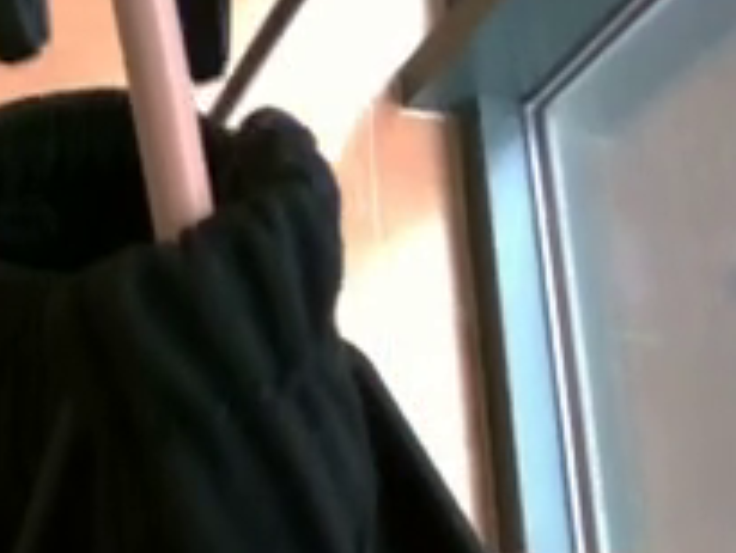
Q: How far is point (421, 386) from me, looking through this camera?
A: ~1.50 metres
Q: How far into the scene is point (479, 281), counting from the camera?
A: ~1.59 metres
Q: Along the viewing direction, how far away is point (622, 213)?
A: ~1.52 metres
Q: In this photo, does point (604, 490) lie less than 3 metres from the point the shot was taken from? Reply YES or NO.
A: YES
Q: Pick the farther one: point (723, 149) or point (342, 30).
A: point (342, 30)
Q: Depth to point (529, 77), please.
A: ~1.63 metres
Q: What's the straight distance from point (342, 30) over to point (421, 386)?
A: ~0.51 metres
